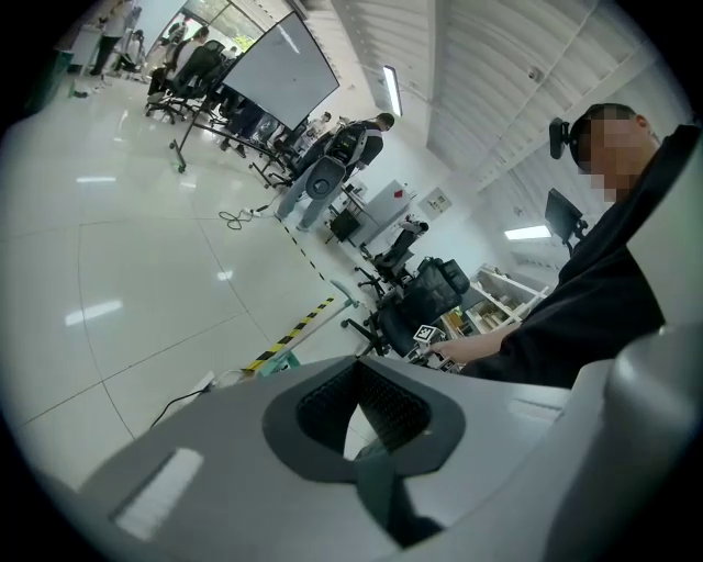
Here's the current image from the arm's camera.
The surface at (435,244) appears at a camera distance of 10.9ft.
Of the surface at (335,304) and the surface at (404,175), the camera is closer to the surface at (335,304).
The z-distance from the camera to the surface at (469,193) is 9.9ft.
